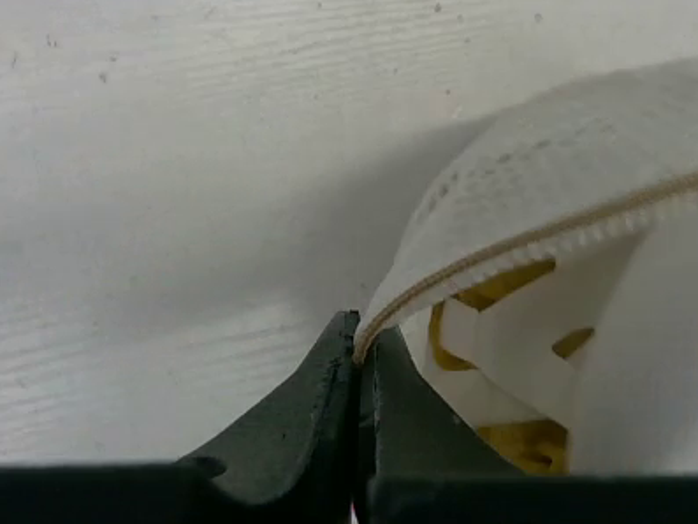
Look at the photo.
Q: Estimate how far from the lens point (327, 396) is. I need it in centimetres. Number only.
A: 9.8
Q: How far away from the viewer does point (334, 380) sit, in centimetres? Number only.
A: 10.4
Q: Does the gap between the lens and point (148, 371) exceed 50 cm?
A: no
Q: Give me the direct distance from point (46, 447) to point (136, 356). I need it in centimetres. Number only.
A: 4.1
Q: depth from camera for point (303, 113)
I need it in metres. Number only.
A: 0.241
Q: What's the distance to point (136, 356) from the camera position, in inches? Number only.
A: 9.5
